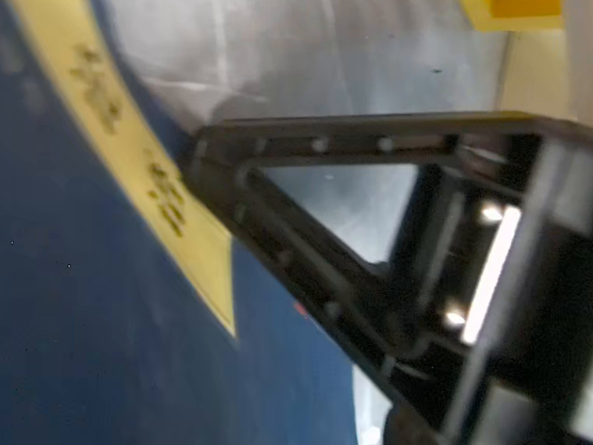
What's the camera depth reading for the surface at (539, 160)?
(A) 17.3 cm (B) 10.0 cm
(B)
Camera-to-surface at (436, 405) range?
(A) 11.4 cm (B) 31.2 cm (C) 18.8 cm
(A)
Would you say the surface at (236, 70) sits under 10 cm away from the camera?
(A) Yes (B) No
(B)
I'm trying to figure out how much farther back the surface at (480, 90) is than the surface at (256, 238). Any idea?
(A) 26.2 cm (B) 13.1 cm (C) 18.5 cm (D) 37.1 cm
(C)
